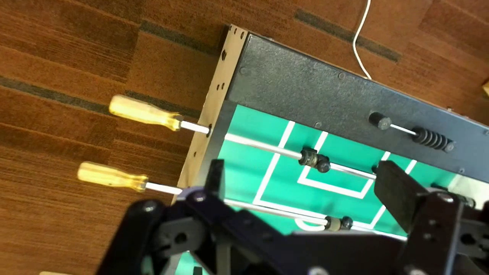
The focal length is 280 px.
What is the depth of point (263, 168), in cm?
69.0
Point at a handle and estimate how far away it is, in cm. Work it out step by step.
Position in the image: (130, 108)
Edges: (142, 122), (148, 103)
Span in the image = sqrt((148 - 142)^2 + (122 - 103)^2) = 20 px
Actual span: about 3.6 cm
Distance from the camera = focal length * actual span / span in the image = 280 * 3.6 / 20 = 50.4 cm
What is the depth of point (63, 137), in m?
1.399
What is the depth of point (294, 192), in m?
0.736
